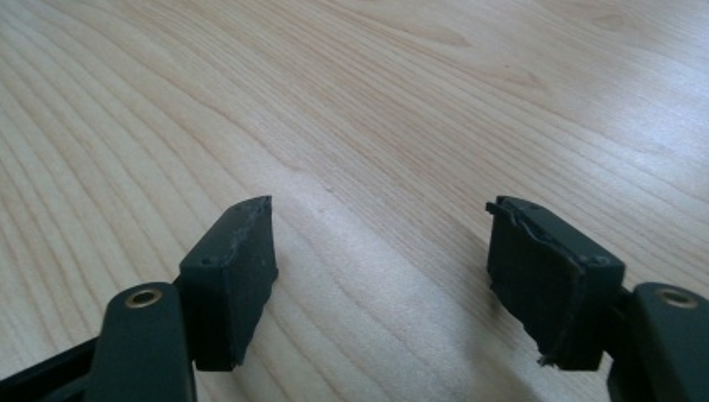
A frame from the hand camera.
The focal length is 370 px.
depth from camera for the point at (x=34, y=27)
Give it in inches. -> 6.5 inches.
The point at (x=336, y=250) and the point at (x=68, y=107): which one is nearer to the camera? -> The point at (x=336, y=250).
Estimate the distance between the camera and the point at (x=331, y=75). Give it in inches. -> 5.8 inches.
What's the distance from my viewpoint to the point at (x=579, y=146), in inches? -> 5.1 inches.
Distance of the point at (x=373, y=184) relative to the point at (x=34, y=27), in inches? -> 6.8 inches.
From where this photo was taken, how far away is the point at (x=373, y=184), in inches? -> 4.8 inches.
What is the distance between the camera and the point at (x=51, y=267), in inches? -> 4.2 inches.
